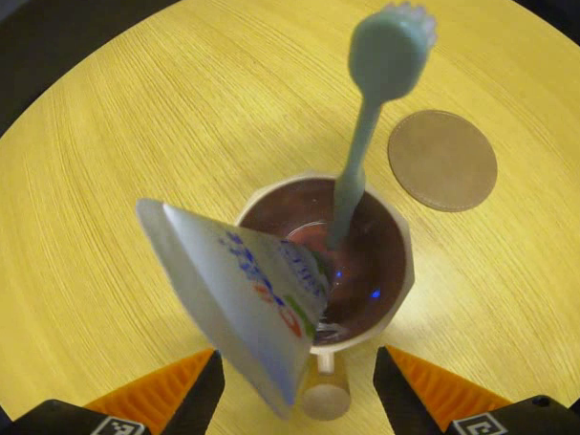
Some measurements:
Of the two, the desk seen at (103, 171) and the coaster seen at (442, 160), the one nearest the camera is the coaster.
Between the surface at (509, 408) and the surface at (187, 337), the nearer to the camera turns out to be the surface at (509, 408).
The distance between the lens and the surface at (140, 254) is 273 millimeters.
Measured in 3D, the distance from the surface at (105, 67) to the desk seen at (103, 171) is 216 millimeters.
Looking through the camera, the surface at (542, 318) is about 219 millimeters away.
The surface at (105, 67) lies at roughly 348 millimeters from the camera.
